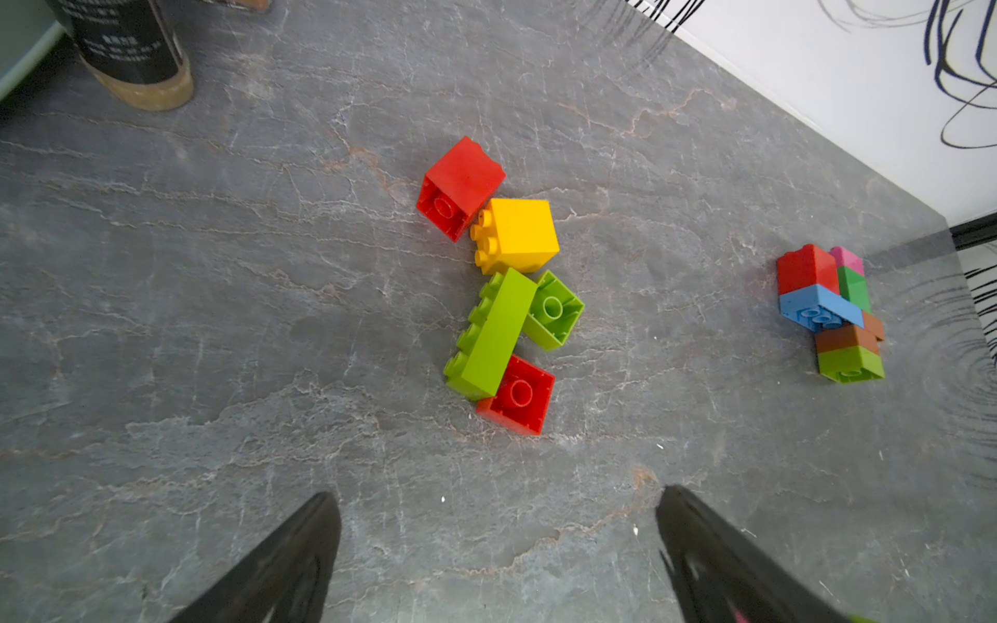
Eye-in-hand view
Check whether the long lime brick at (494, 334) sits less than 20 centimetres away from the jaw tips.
Yes.
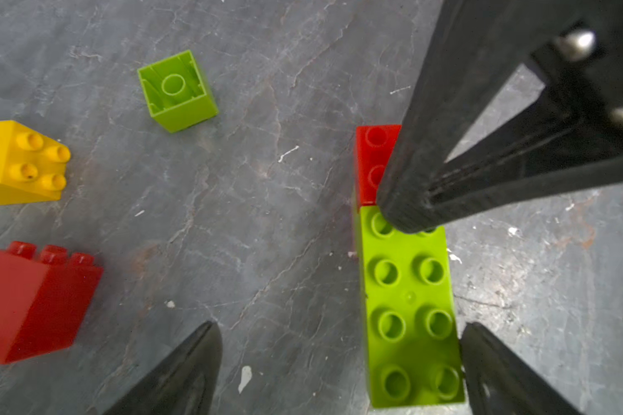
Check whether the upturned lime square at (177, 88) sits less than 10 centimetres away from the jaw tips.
No.
